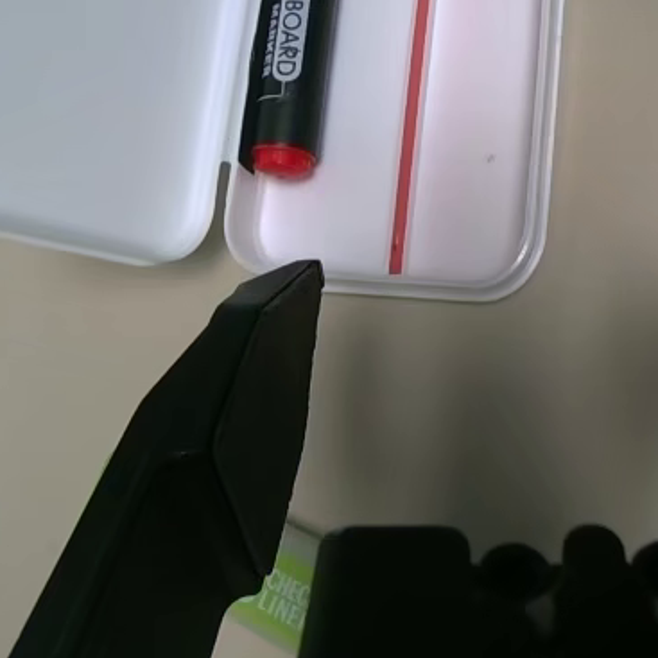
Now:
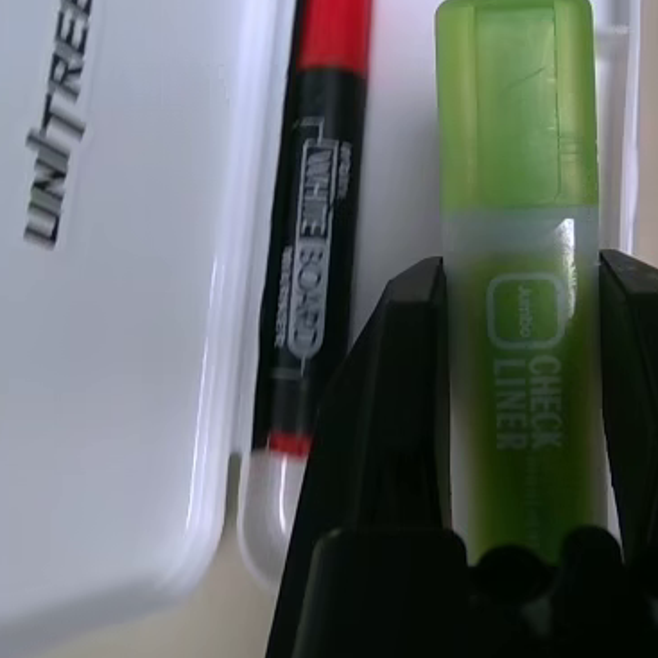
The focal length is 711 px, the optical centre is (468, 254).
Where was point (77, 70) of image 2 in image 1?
out of view
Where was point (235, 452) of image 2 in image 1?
[226, 160]
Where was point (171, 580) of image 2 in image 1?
[168, 242]
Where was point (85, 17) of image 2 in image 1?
out of view
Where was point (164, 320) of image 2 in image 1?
[173, 43]
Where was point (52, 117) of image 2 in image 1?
out of view
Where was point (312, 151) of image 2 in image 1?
out of view
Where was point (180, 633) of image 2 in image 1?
[180, 325]
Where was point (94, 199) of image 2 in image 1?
out of view
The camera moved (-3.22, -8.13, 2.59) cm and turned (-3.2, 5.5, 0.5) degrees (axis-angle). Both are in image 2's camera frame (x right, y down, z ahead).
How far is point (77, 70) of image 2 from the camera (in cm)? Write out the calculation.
Same point in image 1: out of view, so can't triangulate
Estimated depth ≈ 13.7 cm
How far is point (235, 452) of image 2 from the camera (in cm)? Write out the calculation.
Same point in image 1: (226, 160)
Lens distortion: small
Without the rotation = (226, 160) rotated by (3.2, -5.5, -0.5) degrees = (143, 117)
Disparity in y = 117 − 452 = -335 px
Pixels from centre = 117 − 254 = -137 px
Depth = (focal length × move down − pixels from centre × move ahead) / disparity = (711 × (-8.13) − (-137) × 2.59) / (-335) = (-5780.43 − (-354.83)) / (-335) = -5425.6 / (-335) = 16.2 cm
